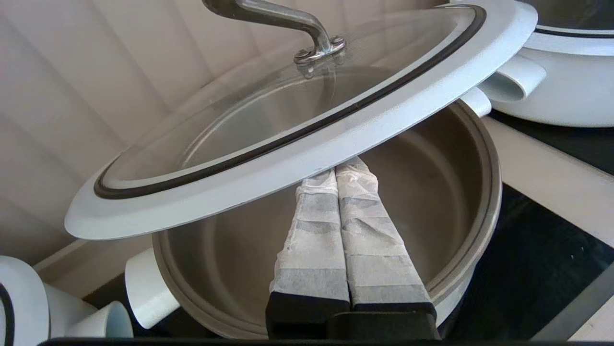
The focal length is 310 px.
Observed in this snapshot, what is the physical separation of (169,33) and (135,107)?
105mm

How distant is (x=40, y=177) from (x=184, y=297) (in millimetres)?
307

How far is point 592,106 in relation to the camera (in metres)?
0.341

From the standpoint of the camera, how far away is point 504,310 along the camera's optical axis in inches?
11.41

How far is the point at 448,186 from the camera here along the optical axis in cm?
33.0

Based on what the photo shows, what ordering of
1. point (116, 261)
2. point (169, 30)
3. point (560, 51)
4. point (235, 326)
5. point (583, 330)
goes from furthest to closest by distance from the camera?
point (116, 261)
point (169, 30)
point (560, 51)
point (583, 330)
point (235, 326)

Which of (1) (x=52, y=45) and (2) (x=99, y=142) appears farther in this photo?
(2) (x=99, y=142)

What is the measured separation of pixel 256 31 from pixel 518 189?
1.267 feet

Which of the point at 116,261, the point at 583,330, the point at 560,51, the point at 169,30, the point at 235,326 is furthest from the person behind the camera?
the point at 116,261

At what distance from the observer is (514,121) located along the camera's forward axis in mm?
413

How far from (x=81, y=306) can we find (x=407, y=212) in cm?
35.9

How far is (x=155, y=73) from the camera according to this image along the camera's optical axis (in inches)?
15.52

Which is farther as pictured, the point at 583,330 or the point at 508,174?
the point at 508,174

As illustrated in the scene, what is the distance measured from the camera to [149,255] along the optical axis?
308 millimetres

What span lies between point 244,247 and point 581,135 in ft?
1.382

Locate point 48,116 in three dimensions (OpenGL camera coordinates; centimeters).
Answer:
(-30.2, 7.1, -35.8)

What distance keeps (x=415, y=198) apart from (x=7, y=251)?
54.0 centimetres

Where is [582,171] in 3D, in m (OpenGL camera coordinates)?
(0.308, 0.007, -0.346)

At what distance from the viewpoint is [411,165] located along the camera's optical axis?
375mm

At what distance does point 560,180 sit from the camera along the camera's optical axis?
1.136 feet

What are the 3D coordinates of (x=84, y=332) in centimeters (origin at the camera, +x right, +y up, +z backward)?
(-19.5, -13.5, -26.8)

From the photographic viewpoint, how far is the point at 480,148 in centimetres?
26.9

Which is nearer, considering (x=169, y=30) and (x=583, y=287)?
(x=583, y=287)
